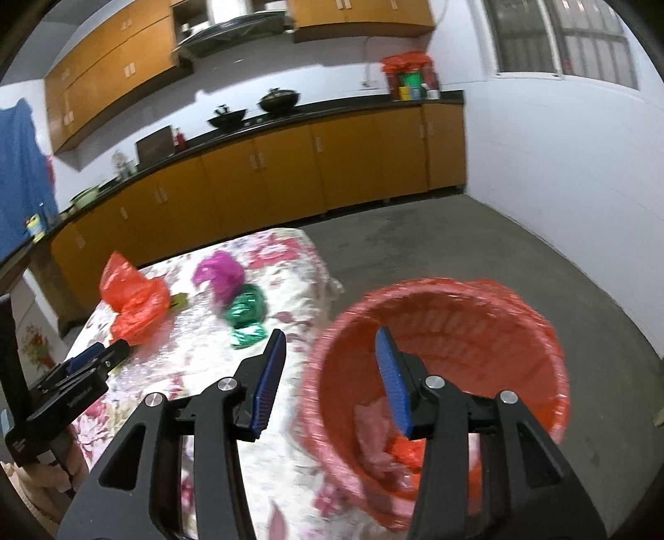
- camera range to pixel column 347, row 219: 179 cm.
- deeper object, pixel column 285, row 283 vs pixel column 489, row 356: Pixel column 285, row 283.
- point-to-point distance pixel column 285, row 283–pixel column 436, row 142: 176 cm.
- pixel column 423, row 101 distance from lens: 144 cm.
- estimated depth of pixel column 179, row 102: 157 cm.
